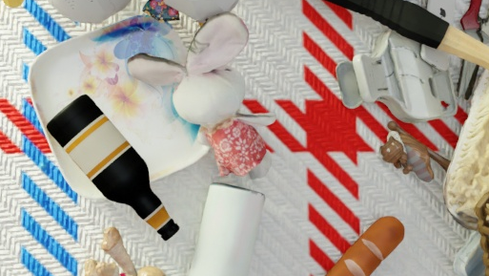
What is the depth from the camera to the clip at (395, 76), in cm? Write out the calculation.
Opposite edges: (336, 77), (451, 77)
Actual size across the line of sight ~ 13.7 cm
Size in the image = 451 - 336 = 115 px
Focal length ~ 870 px
Depth = focal length * actual size / size in the image = 870 * 13.7 / 115 = 103.6 cm
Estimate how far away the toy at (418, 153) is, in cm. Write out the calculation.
Opposite edges: (386, 126), (447, 168)
Actual size across the line of sight ~ 8.9 cm
Size in the image = sqrt((447 - 386)**2 + (168 - 126)**2) = 74 px
Depth = focal length * actual size / size in the image = 870 * 8.9 / 74 = 104.6 cm
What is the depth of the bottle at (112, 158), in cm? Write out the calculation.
Opposite edges: (64, 107), (172, 236)
Actual size across the line of sight ~ 18.6 cm
Size in the image = sqrt((172 - 64)**2 + (236 - 107)**2) = 168 px
Depth = focal length * actual size / size in the image = 870 * 18.6 / 168 = 96.3 cm
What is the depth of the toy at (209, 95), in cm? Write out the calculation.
Opposite edges: (196, 32), (264, 172)
Actual size across the line of sight ~ 17.2 cm
Size in the image = sqrt((264 - 196)**2 + (172 - 32)**2) = 156 px
Depth = focal length * actual size / size in the image = 870 * 17.2 / 156 = 95.9 cm
